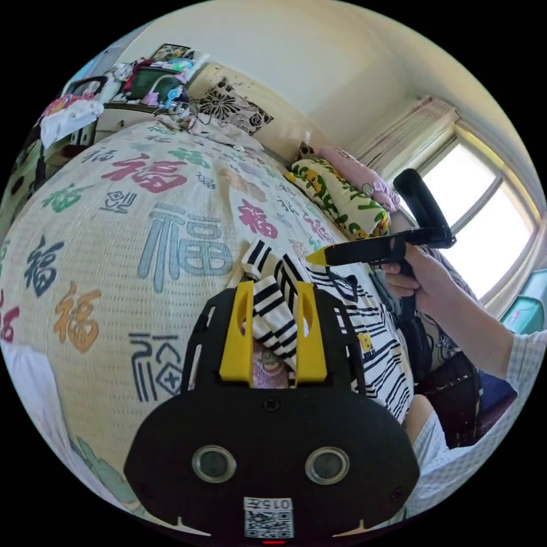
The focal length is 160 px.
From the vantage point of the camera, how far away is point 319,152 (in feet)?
3.836

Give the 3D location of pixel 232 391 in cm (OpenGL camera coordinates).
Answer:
(-1.7, -4.1, -4.9)

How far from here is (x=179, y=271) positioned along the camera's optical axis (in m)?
0.166

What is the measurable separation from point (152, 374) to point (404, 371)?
71.6 centimetres

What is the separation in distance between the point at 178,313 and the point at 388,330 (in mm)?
641

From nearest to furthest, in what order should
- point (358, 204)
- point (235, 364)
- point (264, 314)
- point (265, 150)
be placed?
1. point (235, 364)
2. point (264, 314)
3. point (358, 204)
4. point (265, 150)

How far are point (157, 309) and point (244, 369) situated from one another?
12.2cm

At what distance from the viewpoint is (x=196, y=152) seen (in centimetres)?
39.7

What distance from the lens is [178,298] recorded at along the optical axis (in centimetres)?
14.9

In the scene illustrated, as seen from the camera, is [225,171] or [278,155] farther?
[278,155]

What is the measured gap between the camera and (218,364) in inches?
2.50

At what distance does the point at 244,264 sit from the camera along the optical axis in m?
0.230

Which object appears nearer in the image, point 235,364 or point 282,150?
point 235,364

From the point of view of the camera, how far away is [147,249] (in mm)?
150

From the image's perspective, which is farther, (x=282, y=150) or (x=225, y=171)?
(x=282, y=150)

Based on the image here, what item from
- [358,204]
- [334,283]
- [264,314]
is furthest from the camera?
[358,204]

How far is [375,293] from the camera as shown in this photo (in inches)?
26.43

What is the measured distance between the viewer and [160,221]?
18.2cm

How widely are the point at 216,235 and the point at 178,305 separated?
13.6 cm

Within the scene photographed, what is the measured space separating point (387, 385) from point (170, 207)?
611mm

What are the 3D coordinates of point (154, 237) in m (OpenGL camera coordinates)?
(-0.156, 0.053, -0.164)

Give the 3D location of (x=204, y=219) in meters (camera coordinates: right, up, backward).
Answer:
(-0.123, 0.099, -0.241)

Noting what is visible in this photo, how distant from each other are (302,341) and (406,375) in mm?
668
